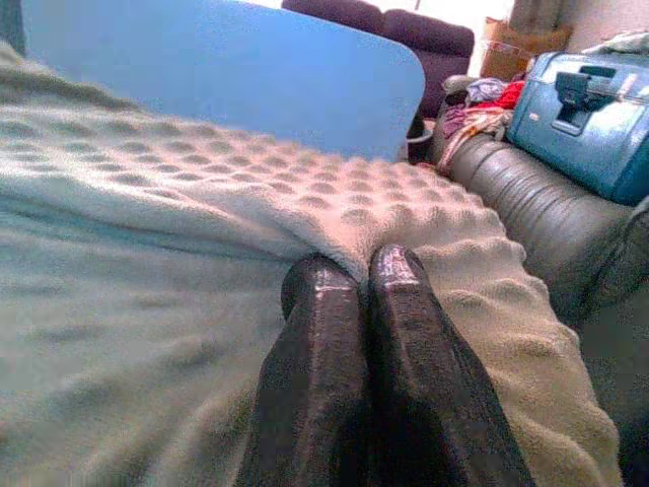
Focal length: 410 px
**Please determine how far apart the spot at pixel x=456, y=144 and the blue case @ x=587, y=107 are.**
18.9 inches

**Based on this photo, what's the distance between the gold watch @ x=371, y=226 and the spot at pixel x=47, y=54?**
This photo doesn't show any gold watch.

